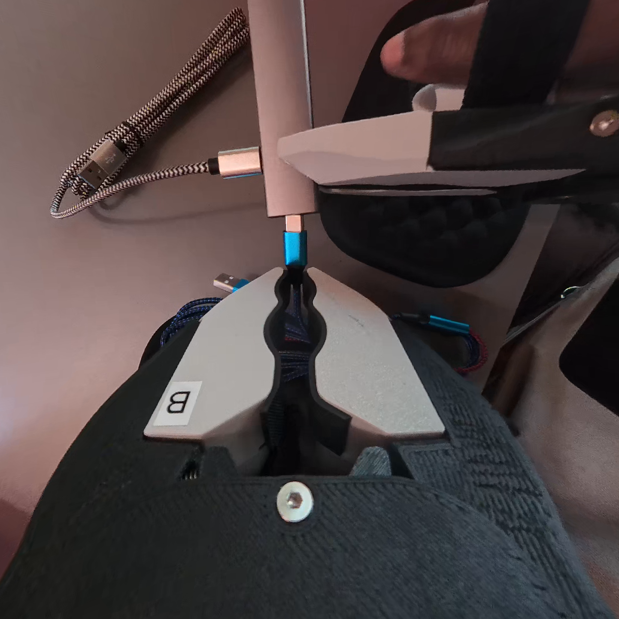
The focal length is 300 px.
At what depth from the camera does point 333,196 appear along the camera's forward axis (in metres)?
0.182

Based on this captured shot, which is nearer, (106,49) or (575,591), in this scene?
(575,591)

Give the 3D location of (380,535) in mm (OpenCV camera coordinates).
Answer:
(11, 34, 48)

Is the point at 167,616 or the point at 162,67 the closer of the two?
the point at 167,616

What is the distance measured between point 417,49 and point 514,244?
0.154 meters

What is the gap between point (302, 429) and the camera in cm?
17.6

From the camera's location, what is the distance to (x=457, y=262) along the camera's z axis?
184 millimetres

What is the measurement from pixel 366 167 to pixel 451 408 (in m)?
0.073

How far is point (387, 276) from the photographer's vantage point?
0.653 feet

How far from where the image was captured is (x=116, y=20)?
0.670 ft

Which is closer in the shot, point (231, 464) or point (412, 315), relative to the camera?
point (231, 464)

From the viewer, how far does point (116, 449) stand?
0.206 ft

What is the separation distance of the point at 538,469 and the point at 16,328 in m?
0.365

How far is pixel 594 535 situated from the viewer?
0.616ft

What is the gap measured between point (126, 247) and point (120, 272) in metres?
0.018

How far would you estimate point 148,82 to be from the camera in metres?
0.203

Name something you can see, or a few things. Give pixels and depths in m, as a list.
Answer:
- loose blue USB-A plug [228,282]: 0.192 m
- rose-gold plug [239,164]: 0.118 m
- brown table [55,51]: 0.203 m
- grey hub [280,98]: 0.110 m

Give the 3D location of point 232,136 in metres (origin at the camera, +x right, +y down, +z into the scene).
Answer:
(-0.054, -0.121, 0.202)
